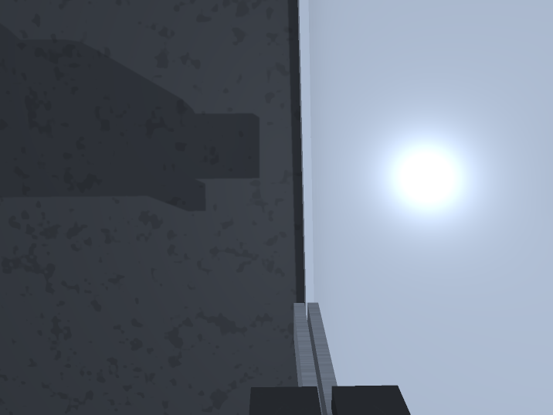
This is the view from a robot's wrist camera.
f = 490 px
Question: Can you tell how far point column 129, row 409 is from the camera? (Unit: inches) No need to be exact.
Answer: The depth is 11 in.

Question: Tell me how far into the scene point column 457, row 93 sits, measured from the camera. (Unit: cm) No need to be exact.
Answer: Somewhere near 23 cm.

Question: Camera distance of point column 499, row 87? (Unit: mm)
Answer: That's 227 mm.

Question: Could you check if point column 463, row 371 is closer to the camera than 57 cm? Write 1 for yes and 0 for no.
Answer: 1

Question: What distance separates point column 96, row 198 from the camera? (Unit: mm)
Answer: Somewhere near 242 mm.

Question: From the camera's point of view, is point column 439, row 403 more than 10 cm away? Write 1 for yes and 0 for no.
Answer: 1

